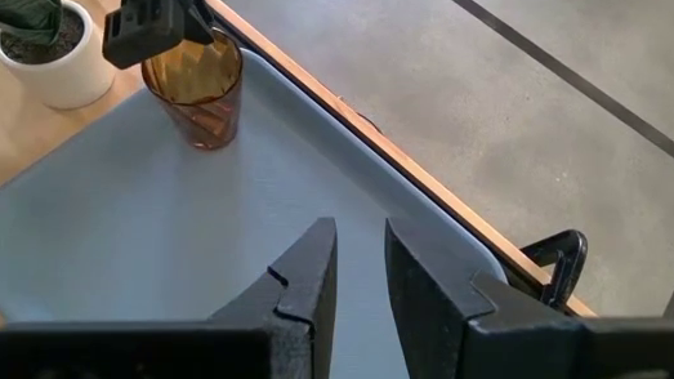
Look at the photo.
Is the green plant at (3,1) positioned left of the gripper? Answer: yes
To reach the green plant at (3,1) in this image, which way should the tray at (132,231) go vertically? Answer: up
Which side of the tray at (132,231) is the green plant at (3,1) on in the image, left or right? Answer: left
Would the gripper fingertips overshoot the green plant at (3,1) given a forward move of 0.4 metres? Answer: yes
